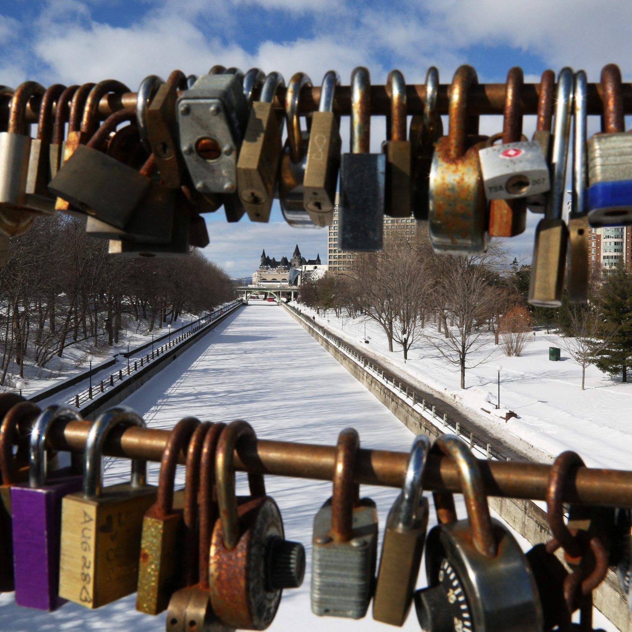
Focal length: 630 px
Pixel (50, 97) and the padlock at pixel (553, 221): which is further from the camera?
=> Pixel (50, 97) is further.
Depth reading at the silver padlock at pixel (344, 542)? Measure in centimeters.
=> Approximately 22.9 centimetres.
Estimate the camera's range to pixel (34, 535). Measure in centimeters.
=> About 25.2 centimetres from the camera.
